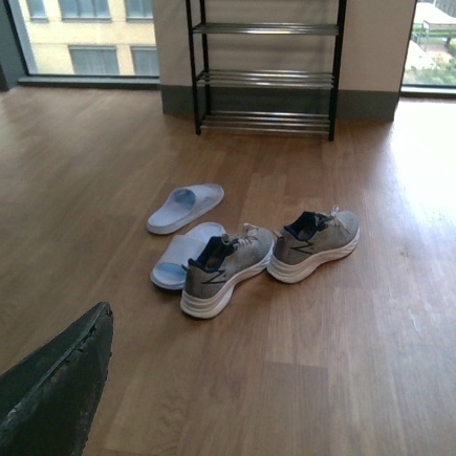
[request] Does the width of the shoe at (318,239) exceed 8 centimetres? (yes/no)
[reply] yes
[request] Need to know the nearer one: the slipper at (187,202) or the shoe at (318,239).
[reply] Of the slipper at (187,202) and the shoe at (318,239), the shallower in depth is the shoe.
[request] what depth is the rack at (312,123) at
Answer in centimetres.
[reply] The distance from the camera to the rack at (312,123) is 162.7 centimetres.
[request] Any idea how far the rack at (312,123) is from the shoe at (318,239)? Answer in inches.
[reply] Straight-line distance, the rack at (312,123) to the shoe at (318,239): 34.6 inches.
